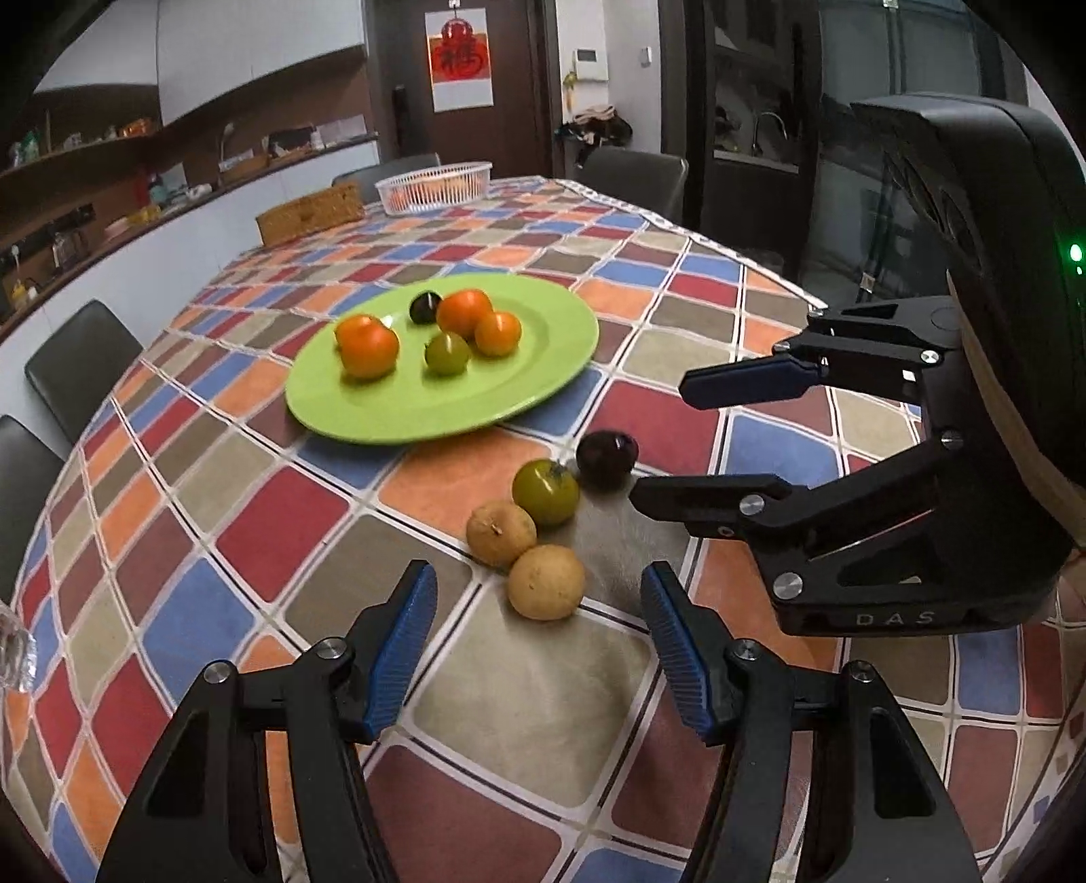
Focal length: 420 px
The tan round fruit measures 1.1 in across.
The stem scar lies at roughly 6.8 in from the camera.
